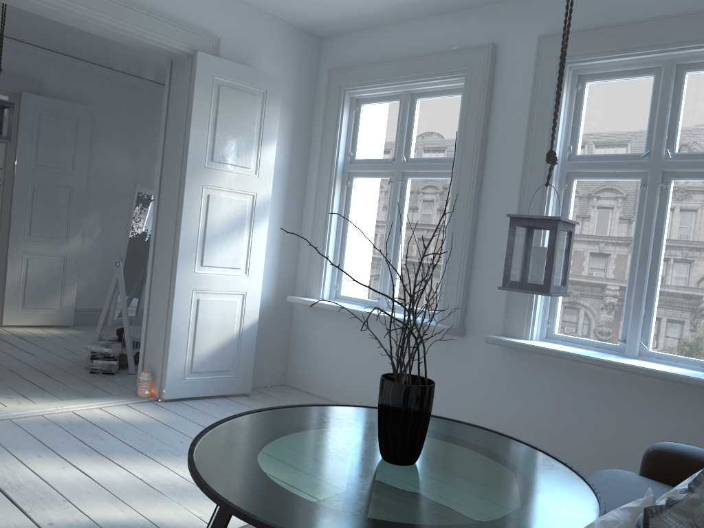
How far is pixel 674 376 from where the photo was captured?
9.44 ft

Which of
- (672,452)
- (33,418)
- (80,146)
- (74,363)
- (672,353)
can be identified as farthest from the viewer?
(80,146)

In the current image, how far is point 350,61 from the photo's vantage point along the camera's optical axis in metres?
4.66

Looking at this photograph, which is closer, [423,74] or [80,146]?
[423,74]

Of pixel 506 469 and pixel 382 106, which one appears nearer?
pixel 506 469

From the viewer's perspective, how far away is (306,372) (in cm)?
484

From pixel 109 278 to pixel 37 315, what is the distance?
90cm

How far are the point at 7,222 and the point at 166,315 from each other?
3068 mm

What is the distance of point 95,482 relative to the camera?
9.03 feet

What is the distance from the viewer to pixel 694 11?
3.03m

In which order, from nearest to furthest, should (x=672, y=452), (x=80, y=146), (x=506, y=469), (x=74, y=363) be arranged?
1. (x=506, y=469)
2. (x=672, y=452)
3. (x=74, y=363)
4. (x=80, y=146)

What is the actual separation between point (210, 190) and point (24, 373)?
6.39 feet

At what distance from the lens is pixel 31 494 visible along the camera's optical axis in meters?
2.56

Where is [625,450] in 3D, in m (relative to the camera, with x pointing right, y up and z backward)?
(1.45, -0.93, -3.23)

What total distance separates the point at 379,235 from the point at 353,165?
59 cm

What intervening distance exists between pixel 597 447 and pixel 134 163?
578cm

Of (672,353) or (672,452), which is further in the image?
(672,353)

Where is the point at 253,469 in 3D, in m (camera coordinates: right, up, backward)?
(-0.29, -0.57, -1.78)

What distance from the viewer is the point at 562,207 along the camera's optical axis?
3564mm

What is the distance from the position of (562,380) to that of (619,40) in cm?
189

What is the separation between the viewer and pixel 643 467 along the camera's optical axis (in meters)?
2.36

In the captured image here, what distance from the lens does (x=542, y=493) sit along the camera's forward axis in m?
1.84

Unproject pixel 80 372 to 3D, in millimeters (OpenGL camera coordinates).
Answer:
(-2080, -743, -4663)
